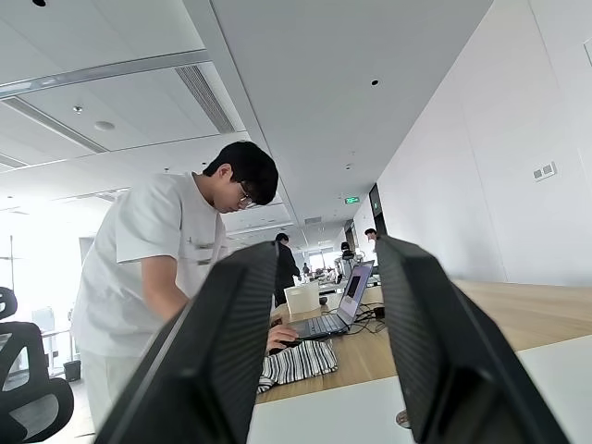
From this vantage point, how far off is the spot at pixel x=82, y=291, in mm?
756 millimetres.
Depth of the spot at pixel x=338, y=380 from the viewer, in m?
0.558 metres.
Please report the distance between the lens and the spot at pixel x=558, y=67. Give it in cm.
118.2 centimetres.
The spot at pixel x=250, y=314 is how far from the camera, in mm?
74 millimetres.
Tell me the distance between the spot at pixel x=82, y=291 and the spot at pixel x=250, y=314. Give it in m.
0.912 metres.
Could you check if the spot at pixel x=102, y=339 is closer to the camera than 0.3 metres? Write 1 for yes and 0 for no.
0
